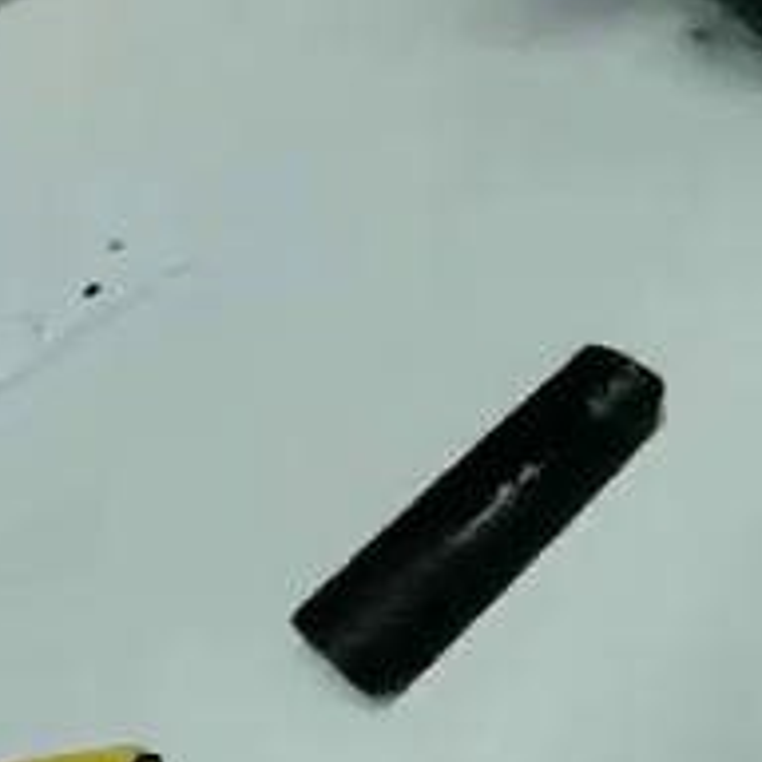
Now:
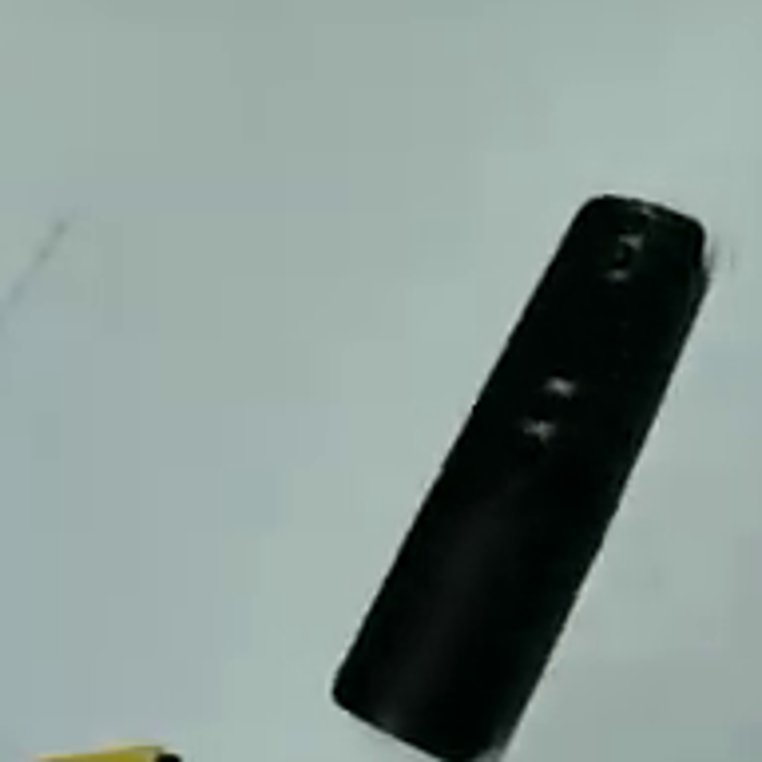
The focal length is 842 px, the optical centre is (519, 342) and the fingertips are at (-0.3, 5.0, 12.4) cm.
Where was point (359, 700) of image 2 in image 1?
[313, 627]
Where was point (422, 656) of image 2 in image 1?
[368, 611]
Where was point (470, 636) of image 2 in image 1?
[406, 608]
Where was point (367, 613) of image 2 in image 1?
[335, 575]
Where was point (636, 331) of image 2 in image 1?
[593, 445]
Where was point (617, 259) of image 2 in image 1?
[595, 392]
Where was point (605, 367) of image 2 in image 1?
[563, 462]
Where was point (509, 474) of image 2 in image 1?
[469, 511]
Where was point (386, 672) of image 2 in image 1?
[339, 617]
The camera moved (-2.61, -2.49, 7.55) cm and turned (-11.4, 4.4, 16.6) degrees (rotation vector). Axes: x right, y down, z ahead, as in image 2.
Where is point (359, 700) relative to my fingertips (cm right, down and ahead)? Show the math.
Same point in image 1: (313, 627)
Lens distortion: significant, but it mostly cancels in the depth
With the camera's turn undone = (313, 627) rotated by (11.4, -4.4, -16.6) degrees = (321, 509)
Disparity in y = 509 - 700 = -191 px
Pixels from centre = 509 - 342 = 167 px
Depth = (focal length * move down - pixels from centre * move ahead) / disparity = (842 * (-2.49) - 167 * 7.55) / (-191) = (-2096.58 - 1260.85) / (-191) = -3357.43 / (-191) = 17.6 cm
Right of the camera: about -3.6 cm
Down from the camera: about 8.1 cm
Offset = (right, down, depth) - fingertips = (-3.6, 8.1, 17.6) - (-0.3, 5.0, 12.4) = (-3.3, 3.1, 5.2) cm
Between the fingers? no
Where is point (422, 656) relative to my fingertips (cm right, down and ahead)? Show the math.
Same point in image 1: (368, 611)
Lens distortion: significant, but it mostly cancels in the depth
With the camera's turn undone = (368, 611) rotated by (11.4, -4.4, -16.6) degrees = (367, 479)
Disparity in y = 479 - 656 = -177 px
Pixels from centre = 479 - 342 = 137 px
Depth = (focal length * move down - pixels from centre * move ahead) / disparity = (842 * (-2.49) - 137 * 7.55) / (-177) = (-2096.58 - 1034.35) / (-177) = -3130.93 / (-177) = 17.7 cm
Right of the camera: about -2.2 cm
Down from the camera: about 7.0 cm
Offset = (right, down, depth) - fingertips = (-2.2, 7.0, 17.7) - (-0.3, 5.0, 12.4) = (-1.9, 2.0, 5.3) cm
Between the fingers? no
